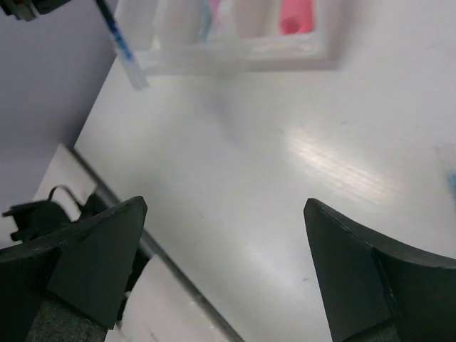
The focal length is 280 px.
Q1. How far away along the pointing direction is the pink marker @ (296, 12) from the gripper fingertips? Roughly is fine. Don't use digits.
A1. Twenty-seven centimetres.

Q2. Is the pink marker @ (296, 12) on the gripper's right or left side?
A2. Right.

